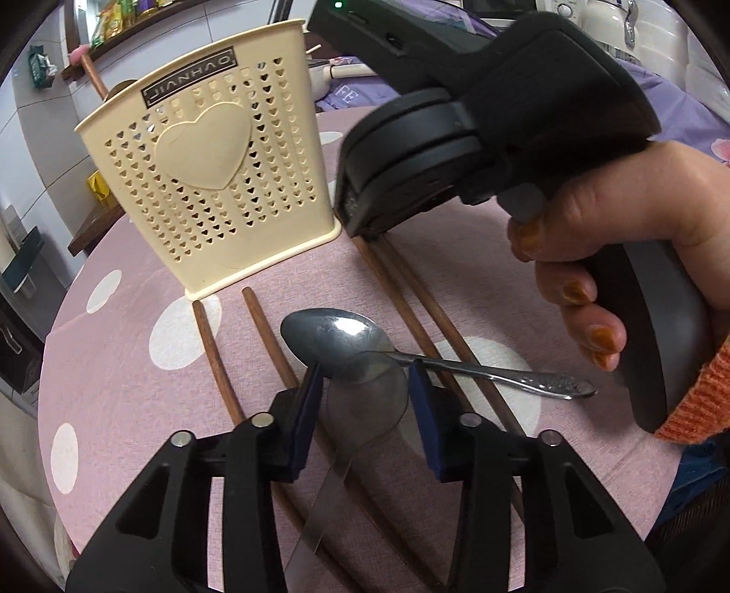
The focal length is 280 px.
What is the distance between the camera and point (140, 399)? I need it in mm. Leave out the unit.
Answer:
134
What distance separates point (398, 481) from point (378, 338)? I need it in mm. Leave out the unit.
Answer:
67
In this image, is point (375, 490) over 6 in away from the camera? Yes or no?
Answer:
No
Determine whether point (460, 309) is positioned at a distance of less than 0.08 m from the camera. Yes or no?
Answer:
No
